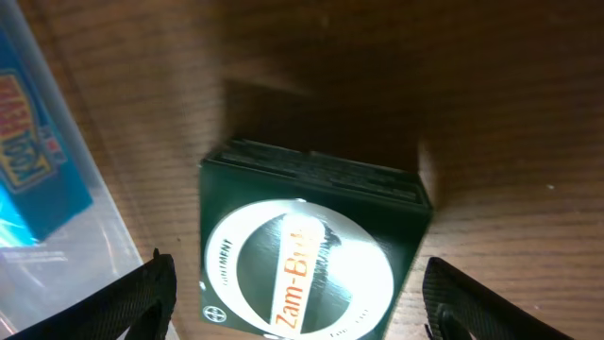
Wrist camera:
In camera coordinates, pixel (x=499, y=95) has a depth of 8.3 cm.
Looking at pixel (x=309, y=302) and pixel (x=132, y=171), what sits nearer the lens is pixel (x=309, y=302).
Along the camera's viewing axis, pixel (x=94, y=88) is 10.3 cm out.
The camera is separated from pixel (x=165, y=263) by 8.8 cm.
